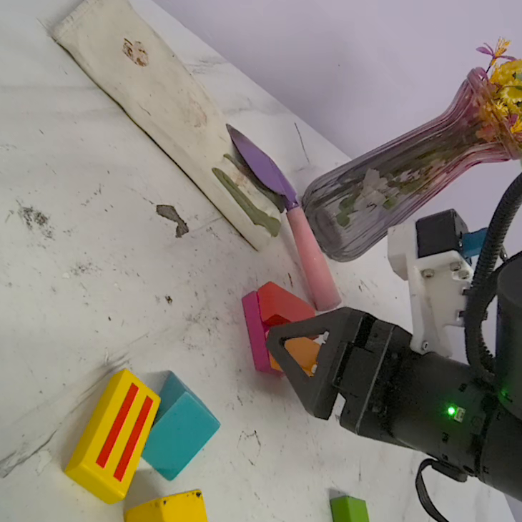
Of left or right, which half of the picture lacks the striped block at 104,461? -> right
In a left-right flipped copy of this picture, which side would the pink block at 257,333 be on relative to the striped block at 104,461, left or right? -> left
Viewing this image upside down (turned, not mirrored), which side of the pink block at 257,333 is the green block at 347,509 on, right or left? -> left
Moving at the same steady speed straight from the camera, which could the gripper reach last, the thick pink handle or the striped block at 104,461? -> the thick pink handle
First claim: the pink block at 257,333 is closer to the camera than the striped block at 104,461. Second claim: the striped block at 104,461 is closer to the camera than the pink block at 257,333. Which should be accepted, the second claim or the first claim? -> the second claim
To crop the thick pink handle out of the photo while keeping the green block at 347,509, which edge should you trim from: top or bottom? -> top
